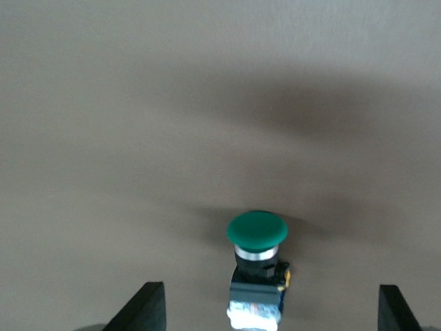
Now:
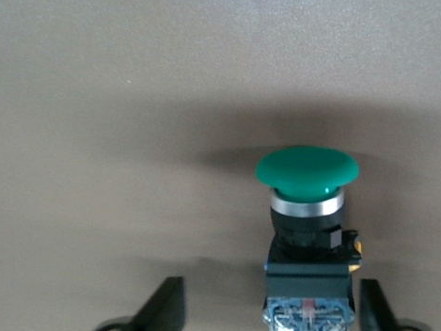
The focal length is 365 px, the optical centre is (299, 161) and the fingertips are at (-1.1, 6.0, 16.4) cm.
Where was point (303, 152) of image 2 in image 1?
[256, 218]
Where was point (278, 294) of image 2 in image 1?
[237, 299]
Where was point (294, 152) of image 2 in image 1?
[250, 219]
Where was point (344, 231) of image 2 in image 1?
[281, 263]
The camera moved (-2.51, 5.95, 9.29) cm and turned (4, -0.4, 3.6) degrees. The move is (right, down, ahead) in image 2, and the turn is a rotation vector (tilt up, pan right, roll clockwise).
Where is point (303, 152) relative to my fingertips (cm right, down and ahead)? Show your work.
In image 1: (256, 218)
Lens distortion: small
Without the rotation = (256, 218) rotated by (-4, 0.4, -3.6) degrees = (263, 247)
Shift in y = 247 - 152 = 95 px
Pixels from centre = 247 - 161 = 86 px
Depth = (focal length · move down - pixels from centre · move ahead) / shift = (365 · 5.95 - 86 · 9.29) / 95 = (2171.75 - 798.94) / 95 = 1372.81 / 95 = 14.5 cm
Right of the camera = (x - centre x) · depth / focal length = (303 - 299) · 14.5 / 365 = 0.2 cm
Down from the camera = (y - centre y) · depth / focal length = (152 - 161) · 14.5 / 365 = -0.4 cm
From the fingertips = (right, down, depth) - fingertips = (0.2, -0.4, 14.5) - (-1.1, 6.0, 16.4) = (1.3, -6.4, -1.9) cm
Would closing now pinch that exact spot? no
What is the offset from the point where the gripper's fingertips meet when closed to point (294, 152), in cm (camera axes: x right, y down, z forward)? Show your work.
In image 1: (250, 219)
Lens distortion: small
Without the rotation = (250, 219) rotated by (-4, 0.4, -3.6) degrees = (257, 248)
Shift in y = 248 - 152 = 96 px
Pixels from centre = 248 - 161 = 87 px
Depth = (focal length · move down - pixels from centre · move ahead) / shift = (365 · 5.95 - 87 · 9.29) / 96 = (2171.75 - 808.23) / 96 = 1363.52 / 96 = 14.2 cm
Right of the camera = (x - centre x) · depth / focal length = (294 - 299) · 14.2 / 365 = -0.2 cm
Down from the camera = (y - centre y) · depth / focal length = (152 - 161) · 14.2 / 365 = -0.4 cm
From the fingertips = (right, down, depth) - fingertips = (-0.2, -0.4, 14.2) - (-1.1, 6.0, 16.4) = (0.9, -6.4, -2.2) cm
Would closing now pinch that exact spot? no
